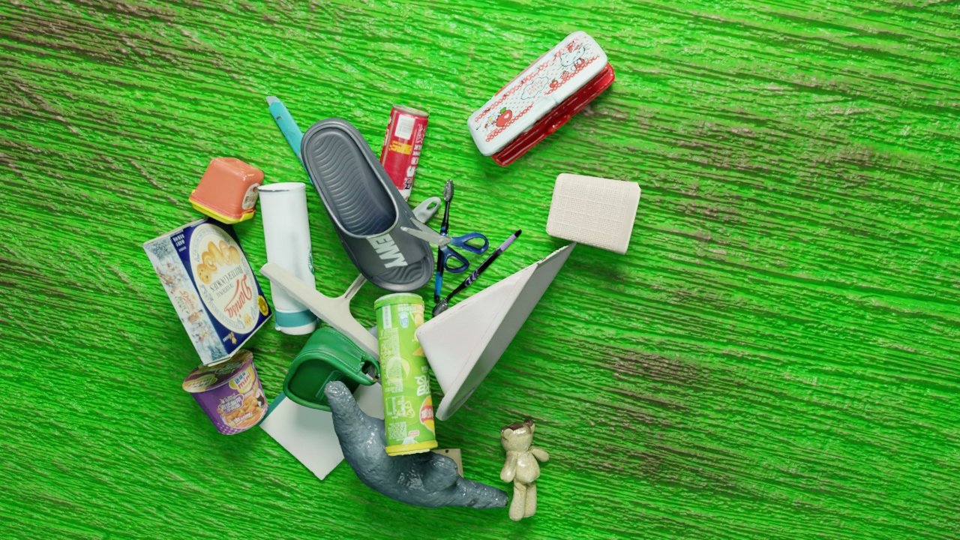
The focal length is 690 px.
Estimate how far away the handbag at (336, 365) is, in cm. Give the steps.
Endpoints: (346, 336), (298, 404)
Actual size ≈ 12.2 cm
Size in the image = √((346 - 298)² + (404 - 336)²) = 83 px
Depth = focal length × actual size / size in the image = 690 × 12.2 / 83 = 101.4 cm
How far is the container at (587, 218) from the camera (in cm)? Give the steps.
Endpoints: (551, 200), (635, 219)
Actual size ≈ 11.7 cm
Size in the image = √((635 - 551)² + (219 - 200)²) = 86 px
Depth = focal length × actual size / size in the image = 690 × 11.7 / 86 = 93.9 cm
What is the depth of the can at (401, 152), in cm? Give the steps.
Endpoints: (423, 111), (403, 197)
Actual size ≈ 12.4 cm
Size in the image = √((423 - 403)² + (197 - 111)²) = 88 px
Depth = focal length × actual size / size in the image = 690 × 12.4 / 88 = 97.2 cm
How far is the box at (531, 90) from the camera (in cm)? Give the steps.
Endpoints: (479, 150), (602, 49)
Actual size ≈ 21.0 cm
Size in the image = √((602 - 479)² + (150 - 49)²) = 159 px
Depth = focal length × actual size / size in the image = 690 × 21.0 / 159 = 91.1 cm
